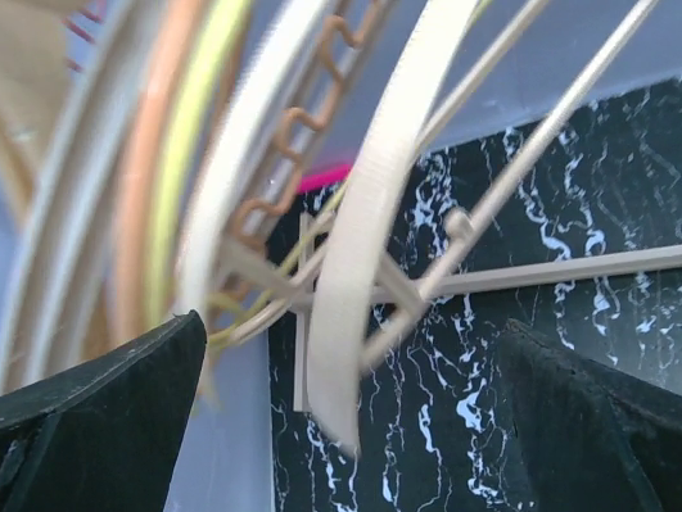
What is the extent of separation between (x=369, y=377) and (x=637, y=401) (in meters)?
0.557

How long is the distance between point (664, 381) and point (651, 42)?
377mm

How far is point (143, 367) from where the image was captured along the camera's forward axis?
0.354 ft

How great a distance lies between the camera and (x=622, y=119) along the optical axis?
59.9 centimetres

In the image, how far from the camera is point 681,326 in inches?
19.78

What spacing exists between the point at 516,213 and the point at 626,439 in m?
0.573

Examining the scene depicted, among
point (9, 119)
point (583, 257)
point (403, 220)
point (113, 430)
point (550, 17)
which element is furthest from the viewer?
point (403, 220)

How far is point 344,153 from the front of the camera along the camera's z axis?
0.727 m

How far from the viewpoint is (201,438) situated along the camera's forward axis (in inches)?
22.37

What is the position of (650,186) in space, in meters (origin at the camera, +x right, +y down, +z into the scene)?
(0.353, -0.079, 0.560)

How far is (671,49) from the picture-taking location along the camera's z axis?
0.568 meters

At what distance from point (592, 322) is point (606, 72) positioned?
0.304 m

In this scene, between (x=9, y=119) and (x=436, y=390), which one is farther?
(x=436, y=390)

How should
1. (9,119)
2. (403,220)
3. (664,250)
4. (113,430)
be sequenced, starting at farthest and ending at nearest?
1. (403,220)
2. (664,250)
3. (9,119)
4. (113,430)

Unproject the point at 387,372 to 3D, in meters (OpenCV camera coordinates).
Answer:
(0.057, 0.143, 0.616)

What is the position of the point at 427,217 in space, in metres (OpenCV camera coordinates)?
(0.114, -0.051, 0.665)

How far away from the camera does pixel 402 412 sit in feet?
1.946

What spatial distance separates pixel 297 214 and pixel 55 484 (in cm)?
68.2

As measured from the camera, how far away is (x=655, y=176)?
1.841ft

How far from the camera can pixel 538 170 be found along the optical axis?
0.624m

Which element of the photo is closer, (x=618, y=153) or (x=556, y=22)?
(x=556, y=22)

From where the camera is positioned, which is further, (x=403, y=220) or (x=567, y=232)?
(x=403, y=220)

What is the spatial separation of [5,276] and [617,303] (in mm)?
581
